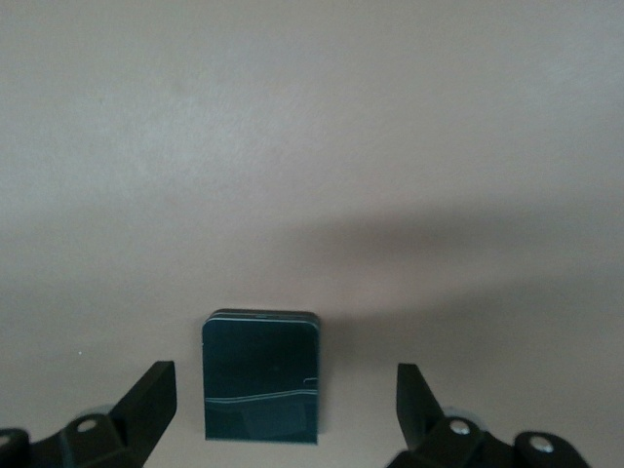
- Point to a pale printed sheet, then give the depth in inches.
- I don't see the pale printed sheet anywhere in the frame.
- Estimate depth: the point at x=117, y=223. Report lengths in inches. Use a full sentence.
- The point at x=117, y=223 is at a depth of 9 inches.
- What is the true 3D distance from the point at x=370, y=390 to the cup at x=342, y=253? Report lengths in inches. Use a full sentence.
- I can't spot any cup.
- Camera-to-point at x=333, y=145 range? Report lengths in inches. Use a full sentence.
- Along the camera's viewing axis, the point at x=333, y=145 is 9 inches out.
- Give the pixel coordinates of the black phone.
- x=260, y=375
